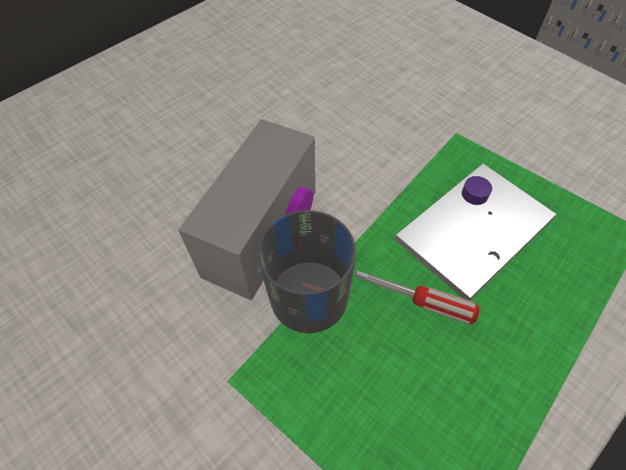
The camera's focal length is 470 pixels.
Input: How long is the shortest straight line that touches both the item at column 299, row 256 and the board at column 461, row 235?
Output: 64 mm
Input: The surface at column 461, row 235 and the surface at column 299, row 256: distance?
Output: 149 mm
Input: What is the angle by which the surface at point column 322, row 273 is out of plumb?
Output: 90°
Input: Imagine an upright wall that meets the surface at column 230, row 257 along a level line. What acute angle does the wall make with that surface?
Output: 1°
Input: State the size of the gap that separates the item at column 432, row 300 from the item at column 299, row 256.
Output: 8 mm
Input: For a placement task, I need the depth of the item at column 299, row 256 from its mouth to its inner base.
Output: 75 mm
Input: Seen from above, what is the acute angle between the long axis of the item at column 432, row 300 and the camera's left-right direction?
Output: 22°
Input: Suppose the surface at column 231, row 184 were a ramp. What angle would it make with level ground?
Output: 0°
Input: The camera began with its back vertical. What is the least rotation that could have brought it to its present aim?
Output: 57°
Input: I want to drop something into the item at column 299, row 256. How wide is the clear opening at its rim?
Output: 68 mm
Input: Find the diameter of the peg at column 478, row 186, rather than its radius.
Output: 25 mm
